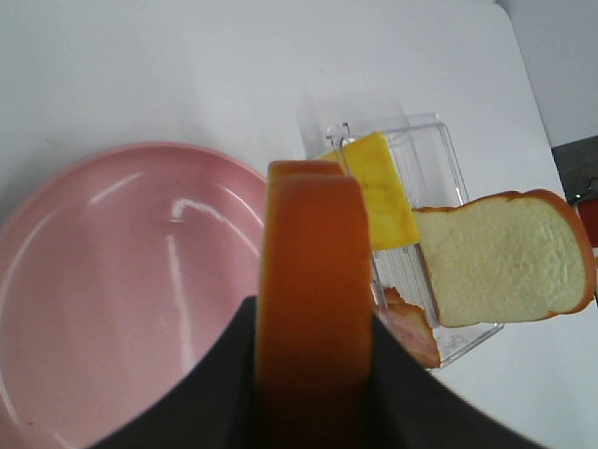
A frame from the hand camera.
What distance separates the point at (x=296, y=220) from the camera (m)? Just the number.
0.086

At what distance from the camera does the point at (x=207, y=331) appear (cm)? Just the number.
30.7

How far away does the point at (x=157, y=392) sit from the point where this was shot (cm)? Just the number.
28.5

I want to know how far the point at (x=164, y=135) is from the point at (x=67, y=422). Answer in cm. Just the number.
17.7

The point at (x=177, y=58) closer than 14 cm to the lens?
no

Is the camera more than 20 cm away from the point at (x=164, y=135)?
yes

